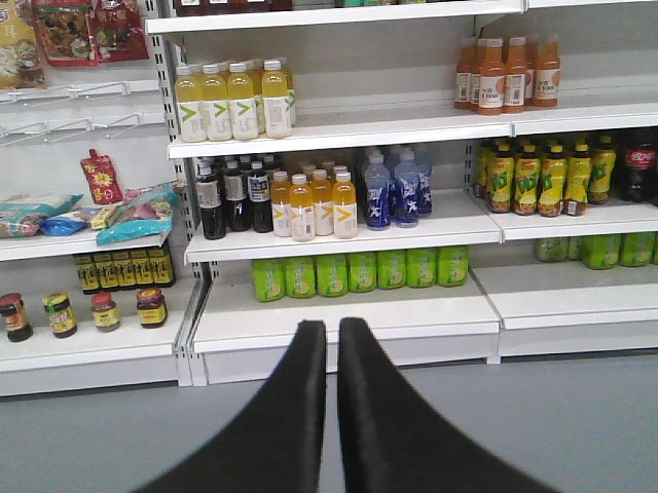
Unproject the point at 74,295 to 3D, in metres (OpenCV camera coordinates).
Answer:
(-0.840, 0.215, 1.707)

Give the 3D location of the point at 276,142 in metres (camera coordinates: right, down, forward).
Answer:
(-0.130, -0.225, 1.292)

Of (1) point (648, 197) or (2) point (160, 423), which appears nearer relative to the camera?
(2) point (160, 423)

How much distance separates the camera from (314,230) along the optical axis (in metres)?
1.423

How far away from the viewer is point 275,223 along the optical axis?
1.436 m

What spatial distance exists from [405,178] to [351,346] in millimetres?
1350

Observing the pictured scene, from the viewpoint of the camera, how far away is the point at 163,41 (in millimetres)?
1479

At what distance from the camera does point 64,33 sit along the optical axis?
143.8cm

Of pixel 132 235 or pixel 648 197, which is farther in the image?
pixel 648 197

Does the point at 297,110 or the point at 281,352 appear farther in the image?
the point at 297,110

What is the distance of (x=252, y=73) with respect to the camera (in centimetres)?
127.7

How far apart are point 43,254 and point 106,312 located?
0.819 ft

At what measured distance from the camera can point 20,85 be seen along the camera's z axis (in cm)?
147.4

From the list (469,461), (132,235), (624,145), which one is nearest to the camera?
(469,461)

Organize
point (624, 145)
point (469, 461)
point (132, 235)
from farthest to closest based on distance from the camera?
point (624, 145)
point (132, 235)
point (469, 461)

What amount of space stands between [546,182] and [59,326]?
1467 millimetres

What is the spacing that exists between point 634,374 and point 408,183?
2.781 ft

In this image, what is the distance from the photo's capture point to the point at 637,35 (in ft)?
5.036

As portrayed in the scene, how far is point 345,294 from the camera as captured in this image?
5.335 ft

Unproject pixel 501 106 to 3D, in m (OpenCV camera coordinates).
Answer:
(0.474, -0.340, 1.394)

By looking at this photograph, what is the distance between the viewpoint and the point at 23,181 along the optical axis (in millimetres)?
1621

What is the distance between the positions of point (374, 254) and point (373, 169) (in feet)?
0.963

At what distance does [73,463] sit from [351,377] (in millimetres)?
1470
